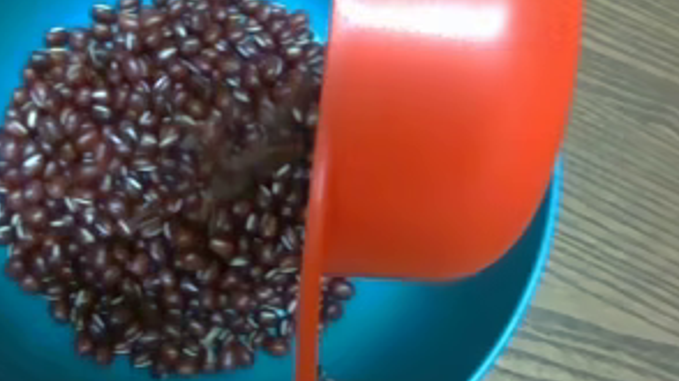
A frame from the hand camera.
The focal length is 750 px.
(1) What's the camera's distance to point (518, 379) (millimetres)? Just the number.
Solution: 281
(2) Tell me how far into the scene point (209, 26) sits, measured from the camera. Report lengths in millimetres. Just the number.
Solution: 227
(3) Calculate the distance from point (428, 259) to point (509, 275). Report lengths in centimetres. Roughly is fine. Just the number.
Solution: 8
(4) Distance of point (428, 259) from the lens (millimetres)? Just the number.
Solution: 108
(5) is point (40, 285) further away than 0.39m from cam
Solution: No
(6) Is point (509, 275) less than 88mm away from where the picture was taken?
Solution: No
